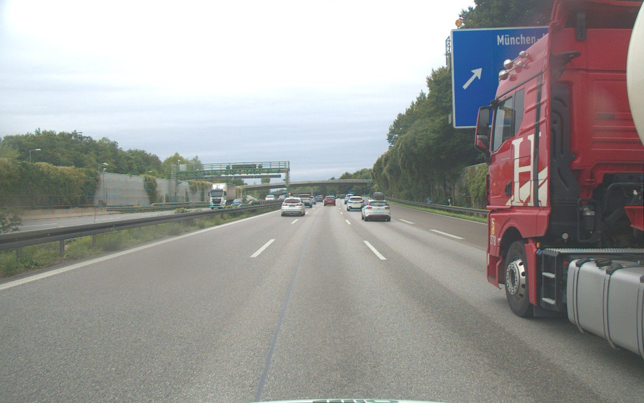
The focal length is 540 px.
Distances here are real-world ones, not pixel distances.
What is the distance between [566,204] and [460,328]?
183 cm

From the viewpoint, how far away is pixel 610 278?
201 inches

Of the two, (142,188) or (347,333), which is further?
(142,188)

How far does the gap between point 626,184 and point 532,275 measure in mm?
1855

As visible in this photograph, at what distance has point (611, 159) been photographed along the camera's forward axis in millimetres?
5645

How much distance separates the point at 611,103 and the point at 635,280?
1957mm

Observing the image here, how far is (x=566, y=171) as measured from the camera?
596 centimetres

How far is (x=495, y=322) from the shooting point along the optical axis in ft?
22.1

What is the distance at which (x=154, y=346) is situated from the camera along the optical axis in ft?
18.2

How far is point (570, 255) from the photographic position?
229 inches

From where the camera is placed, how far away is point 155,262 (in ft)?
41.6

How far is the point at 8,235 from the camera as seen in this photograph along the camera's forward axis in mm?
10495

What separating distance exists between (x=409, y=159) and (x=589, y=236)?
69749mm

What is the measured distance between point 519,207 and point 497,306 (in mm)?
1485

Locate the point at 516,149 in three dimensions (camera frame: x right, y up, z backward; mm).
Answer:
(2584, 633, -7407)

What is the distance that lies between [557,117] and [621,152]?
83cm

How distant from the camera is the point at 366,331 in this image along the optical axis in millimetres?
6293

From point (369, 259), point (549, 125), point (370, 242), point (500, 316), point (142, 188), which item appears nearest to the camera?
point (549, 125)

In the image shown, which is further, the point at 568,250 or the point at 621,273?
the point at 568,250

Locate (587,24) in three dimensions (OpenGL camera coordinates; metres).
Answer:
(2.70, 1.71, -5.61)

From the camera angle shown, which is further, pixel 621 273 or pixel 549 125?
pixel 549 125

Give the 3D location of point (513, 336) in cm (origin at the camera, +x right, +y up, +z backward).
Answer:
(212, -151, -619)

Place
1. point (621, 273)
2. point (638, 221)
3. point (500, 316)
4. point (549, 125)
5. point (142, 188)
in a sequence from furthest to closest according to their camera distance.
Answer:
point (142, 188)
point (500, 316)
point (549, 125)
point (638, 221)
point (621, 273)
